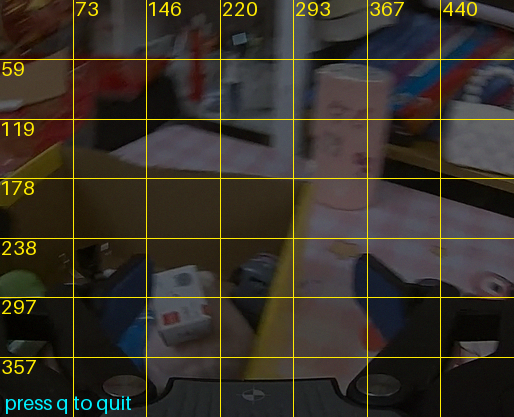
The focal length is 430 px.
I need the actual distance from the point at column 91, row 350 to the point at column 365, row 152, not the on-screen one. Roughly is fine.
18 inches
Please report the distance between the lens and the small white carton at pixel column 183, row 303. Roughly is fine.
10 inches
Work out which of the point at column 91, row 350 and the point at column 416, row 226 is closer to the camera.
The point at column 91, row 350
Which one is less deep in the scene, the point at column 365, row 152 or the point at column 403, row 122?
The point at column 365, row 152
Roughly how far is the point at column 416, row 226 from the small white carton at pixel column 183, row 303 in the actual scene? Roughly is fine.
13 inches
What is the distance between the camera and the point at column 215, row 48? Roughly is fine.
32 inches
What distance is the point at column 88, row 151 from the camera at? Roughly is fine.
14 inches
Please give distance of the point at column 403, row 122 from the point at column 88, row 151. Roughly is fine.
18 inches
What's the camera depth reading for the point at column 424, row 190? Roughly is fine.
24 inches
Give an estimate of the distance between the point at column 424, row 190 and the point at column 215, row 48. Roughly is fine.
20 inches
